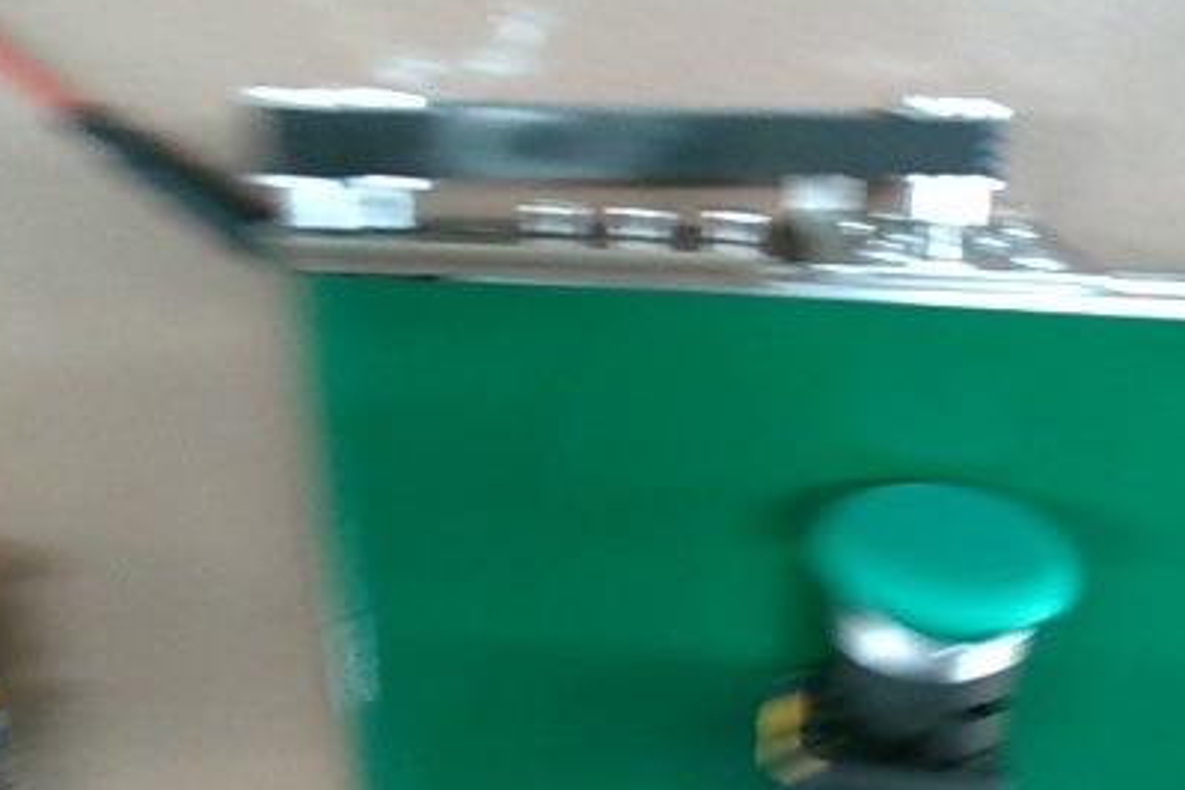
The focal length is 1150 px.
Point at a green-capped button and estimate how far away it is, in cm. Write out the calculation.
Location: (957, 562)
Opposite edges: (817, 517), (1074, 602)
Span in the image = sqrt((1074 - 817)^2 + (602 - 517)^2) = 271 px
Physical span ≈ 4.5 cm
Depth = focal length * physical span / span in the image = 1150 * 4.5 / 271 = 19.1 cm
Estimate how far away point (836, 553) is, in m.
0.191
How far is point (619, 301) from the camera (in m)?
0.181
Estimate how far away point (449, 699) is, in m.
0.212
